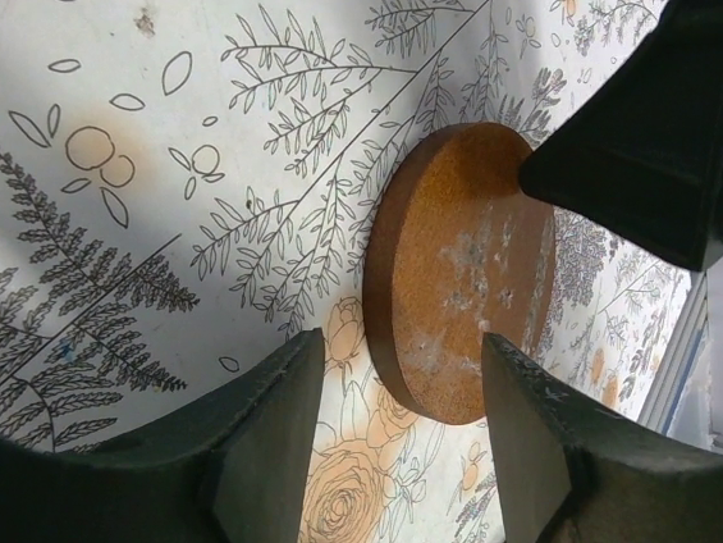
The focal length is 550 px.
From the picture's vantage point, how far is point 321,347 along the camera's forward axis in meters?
0.145

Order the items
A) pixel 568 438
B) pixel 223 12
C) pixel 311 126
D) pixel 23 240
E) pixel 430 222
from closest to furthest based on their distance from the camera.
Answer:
pixel 568 438
pixel 23 240
pixel 223 12
pixel 311 126
pixel 430 222

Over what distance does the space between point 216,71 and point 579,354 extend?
24.9cm

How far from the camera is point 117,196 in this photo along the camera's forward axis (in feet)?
0.373

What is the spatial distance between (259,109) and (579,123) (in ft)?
0.332

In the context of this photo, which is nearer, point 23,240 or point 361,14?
point 23,240

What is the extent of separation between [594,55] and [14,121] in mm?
258

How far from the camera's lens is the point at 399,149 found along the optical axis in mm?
172

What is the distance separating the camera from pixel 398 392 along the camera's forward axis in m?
0.179

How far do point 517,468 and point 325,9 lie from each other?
0.120m

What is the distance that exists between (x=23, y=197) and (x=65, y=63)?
0.026 meters

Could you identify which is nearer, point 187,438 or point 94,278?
point 187,438

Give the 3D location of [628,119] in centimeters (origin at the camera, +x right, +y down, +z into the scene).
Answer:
(7.9, -4.5, 15.7)

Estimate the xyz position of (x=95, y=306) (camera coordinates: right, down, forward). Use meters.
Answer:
(-0.052, 0.007, 0.113)

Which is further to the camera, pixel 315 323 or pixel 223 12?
pixel 315 323

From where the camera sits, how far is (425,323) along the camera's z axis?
0.571 feet

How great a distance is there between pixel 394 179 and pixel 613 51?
0.638ft

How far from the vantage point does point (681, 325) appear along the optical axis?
46.5cm

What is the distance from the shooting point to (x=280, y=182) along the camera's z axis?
0.142 metres

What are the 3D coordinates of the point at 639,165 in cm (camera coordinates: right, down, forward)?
(8.3, -3.1, 15.7)

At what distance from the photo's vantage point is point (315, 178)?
0.149 meters

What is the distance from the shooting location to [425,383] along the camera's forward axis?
0.179m

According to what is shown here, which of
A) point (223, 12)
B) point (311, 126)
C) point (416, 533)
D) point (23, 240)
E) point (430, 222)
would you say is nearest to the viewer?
point (23, 240)
